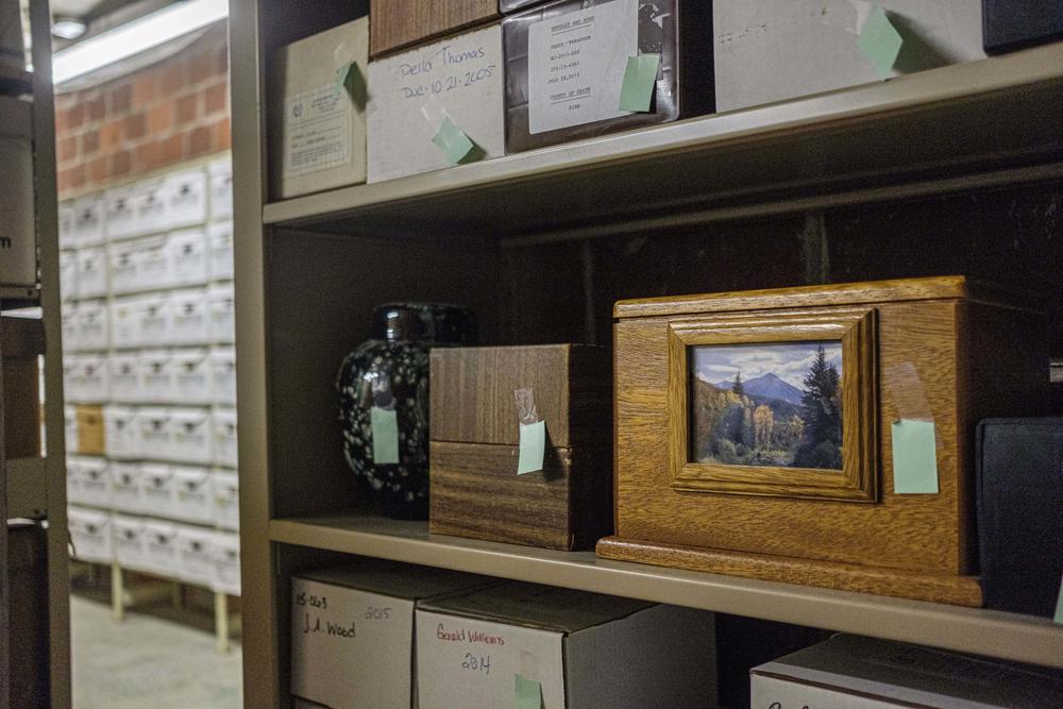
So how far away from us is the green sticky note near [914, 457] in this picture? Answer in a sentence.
The green sticky note near [914, 457] is at a depth of 1.05 meters.

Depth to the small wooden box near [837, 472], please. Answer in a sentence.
The camera is separated from the small wooden box near [837, 472] by 1.08 meters.

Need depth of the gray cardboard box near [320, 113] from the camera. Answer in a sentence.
In this image, the depth of the gray cardboard box near [320, 113] is roughly 1.41 meters.

